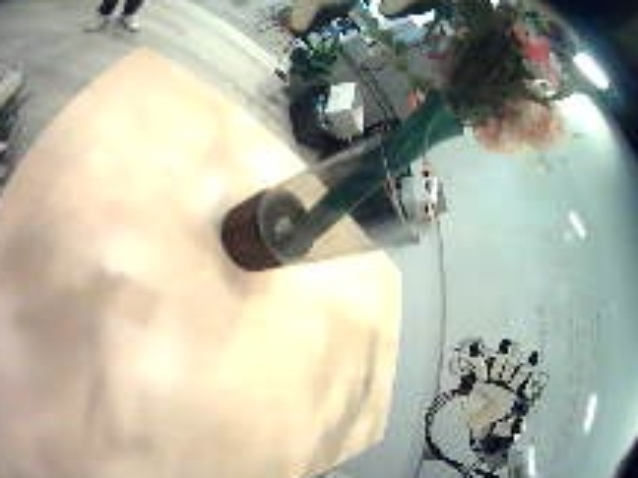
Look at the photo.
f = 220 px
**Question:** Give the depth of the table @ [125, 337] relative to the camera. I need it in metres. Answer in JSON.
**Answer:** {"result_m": 0.172}

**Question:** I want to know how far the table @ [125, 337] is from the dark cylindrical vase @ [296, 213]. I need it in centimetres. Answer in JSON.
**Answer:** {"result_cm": 24.4}

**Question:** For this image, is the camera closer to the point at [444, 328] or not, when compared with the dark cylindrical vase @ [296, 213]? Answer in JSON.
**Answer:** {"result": false}

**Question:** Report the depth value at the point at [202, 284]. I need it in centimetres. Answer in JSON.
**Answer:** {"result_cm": 27.2}

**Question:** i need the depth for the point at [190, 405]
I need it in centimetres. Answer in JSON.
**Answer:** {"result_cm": 20.6}

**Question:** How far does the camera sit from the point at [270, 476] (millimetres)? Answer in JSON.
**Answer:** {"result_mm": 262}

